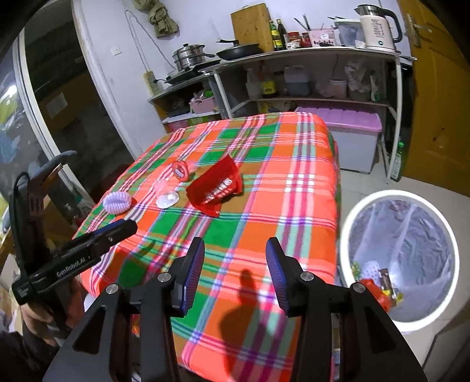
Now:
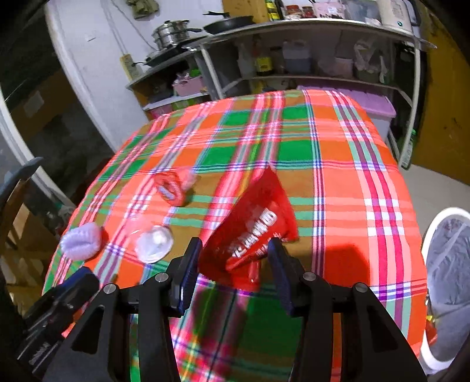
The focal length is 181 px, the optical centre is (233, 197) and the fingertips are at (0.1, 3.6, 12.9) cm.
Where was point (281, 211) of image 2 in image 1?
[235, 179]
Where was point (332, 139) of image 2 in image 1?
[284, 144]
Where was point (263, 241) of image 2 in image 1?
[222, 191]
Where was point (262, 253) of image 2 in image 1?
[221, 197]
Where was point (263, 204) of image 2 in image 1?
[226, 176]
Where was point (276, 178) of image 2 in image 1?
[240, 166]
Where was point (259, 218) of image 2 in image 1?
[223, 182]
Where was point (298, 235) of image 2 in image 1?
[242, 191]
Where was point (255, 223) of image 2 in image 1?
[220, 184]
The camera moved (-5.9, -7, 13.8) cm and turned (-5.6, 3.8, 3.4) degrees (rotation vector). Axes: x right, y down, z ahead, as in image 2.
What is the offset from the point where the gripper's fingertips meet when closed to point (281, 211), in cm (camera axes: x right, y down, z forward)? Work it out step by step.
Match in image 1: (235, 179)
Lens distortion: small
Without the rotation = (235, 179) rotated by (5.6, -3.8, -3.4) degrees = (221, 161)
Shift in x = 221 - 281 = -60 px
Pixels from centre = 221 - 233 = -12 px
Depth = (focal length * move right - pixels from centre * move ahead) / shift = (181 * (-5.9) - (-12) * 13.8) / (-60) = (-1067.9 - (-165.6)) / (-60) = -902.3 / (-60) = 15.0 cm
Right of the camera = (x - centre x) * depth / focal length = (281 - 233) * 15.0 / 181 = 4.0 cm
Down from the camera = (y - centre y) * depth / focal length = (211 - 197) * 15.0 / 181 = 1.2 cm
Offset = (right, down, depth) - fingertips = (4.0, 1.2, 15.0) - (0.1, 3.6, 12.9) = (3.9, -2.4, 2.1) cm
Would closing now pinch that exact spot? no
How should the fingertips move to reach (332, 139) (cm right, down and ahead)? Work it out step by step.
Match in image 1: (284, 144)
Lens distortion: too large to triangulate
Estimated depth ~ 20.7 cm
Right of the camera ~ 13.2 cm
Down from the camera ~ -7.7 cm
Offset = (right, down, depth) - fingertips = (13.2, -7.7, 20.7) - (0.1, 3.6, 12.9) = (13.1, -11.3, 7.8) cm
Would closing now pinch that exact spot? no
